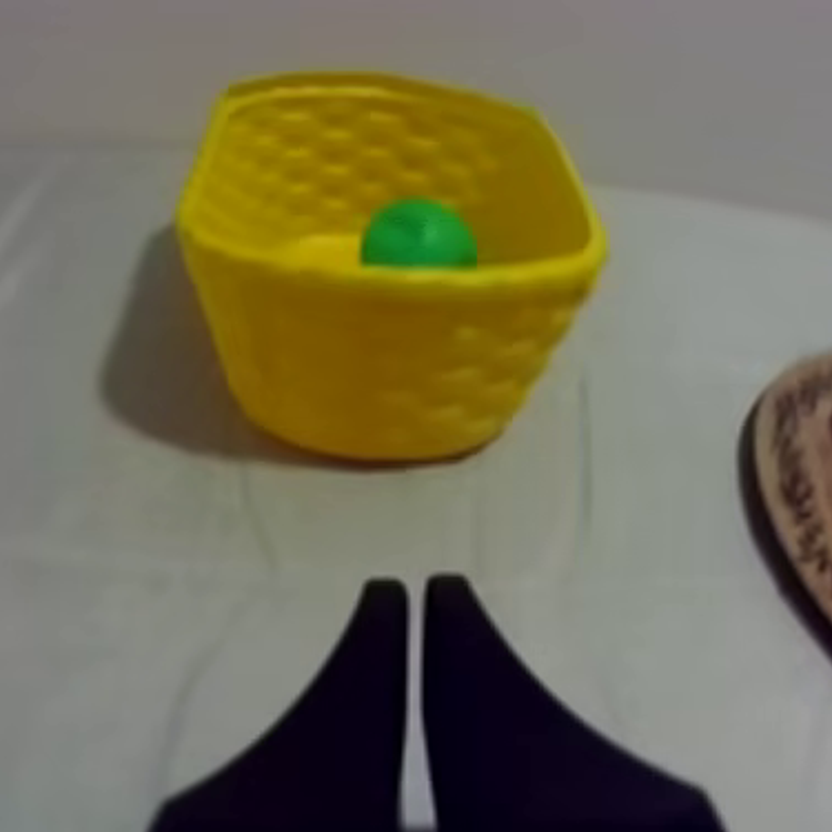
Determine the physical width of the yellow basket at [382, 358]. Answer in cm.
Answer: Around 17.1 centimetres
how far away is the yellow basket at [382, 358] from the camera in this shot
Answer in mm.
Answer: Around 352 millimetres
